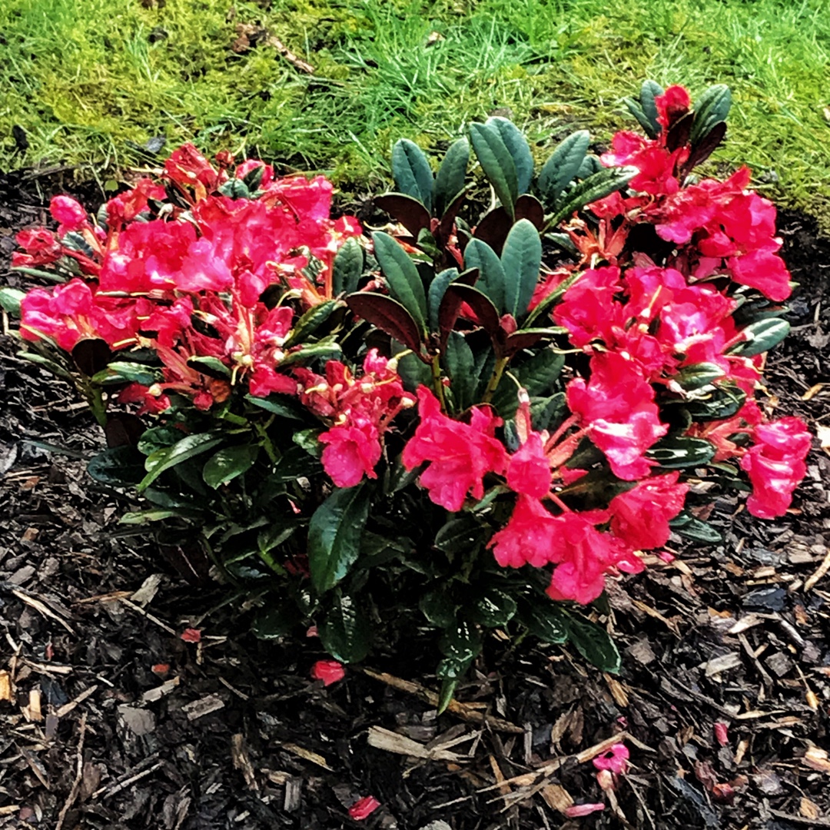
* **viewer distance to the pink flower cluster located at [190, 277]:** 67.9 centimetres.
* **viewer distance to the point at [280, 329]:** 68.3 centimetres.
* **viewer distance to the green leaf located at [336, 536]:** 70.9 centimetres.
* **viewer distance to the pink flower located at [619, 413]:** 65.1 centimetres.
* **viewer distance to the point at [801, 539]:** 103.3 centimetres.
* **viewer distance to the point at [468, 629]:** 78.4 centimetres.
